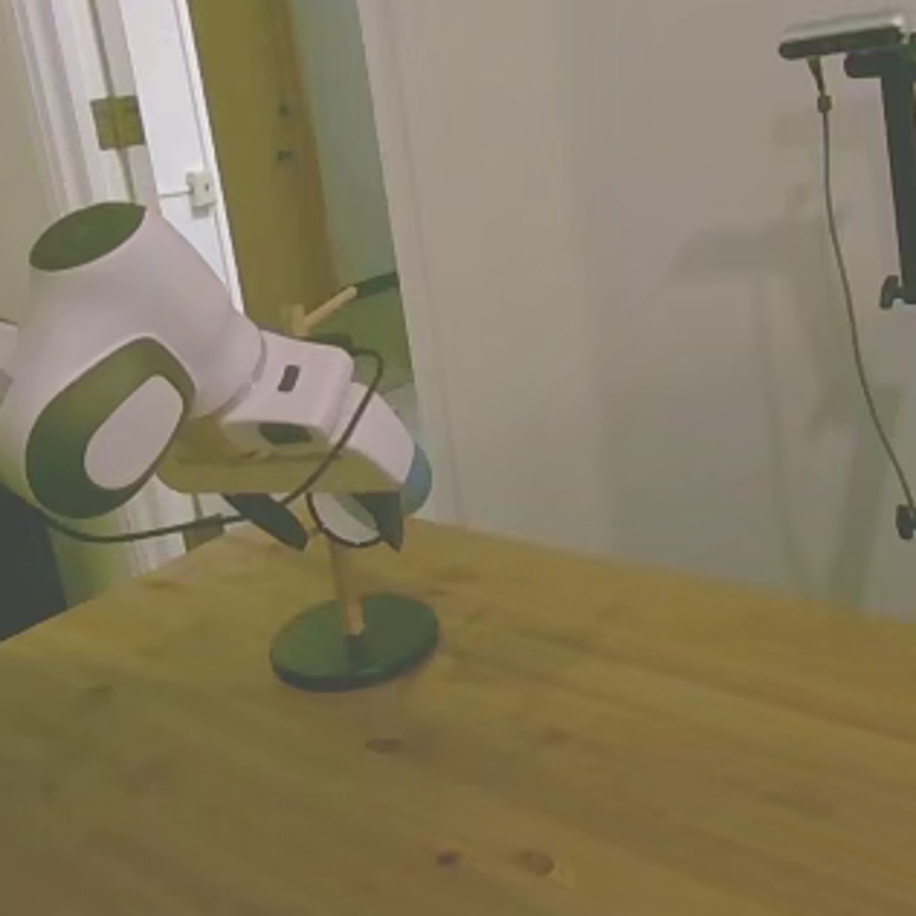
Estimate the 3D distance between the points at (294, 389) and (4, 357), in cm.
17.0
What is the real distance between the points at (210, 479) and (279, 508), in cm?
7.2
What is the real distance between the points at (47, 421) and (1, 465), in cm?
4.6
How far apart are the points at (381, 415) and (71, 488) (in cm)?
20.6
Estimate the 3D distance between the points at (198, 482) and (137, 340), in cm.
21.2
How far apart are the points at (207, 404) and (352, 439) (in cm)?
9.3
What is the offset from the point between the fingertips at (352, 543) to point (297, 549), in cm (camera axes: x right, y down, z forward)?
-4.4, 0.5, 0.5
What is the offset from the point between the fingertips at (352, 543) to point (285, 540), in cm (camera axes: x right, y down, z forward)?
-5.2, -0.3, -0.2
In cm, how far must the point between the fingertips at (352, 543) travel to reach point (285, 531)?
5.2
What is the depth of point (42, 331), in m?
0.63
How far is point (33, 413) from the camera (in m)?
0.61
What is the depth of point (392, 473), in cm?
75.5
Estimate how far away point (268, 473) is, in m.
0.79
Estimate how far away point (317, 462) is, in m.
0.77
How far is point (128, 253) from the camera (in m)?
0.64
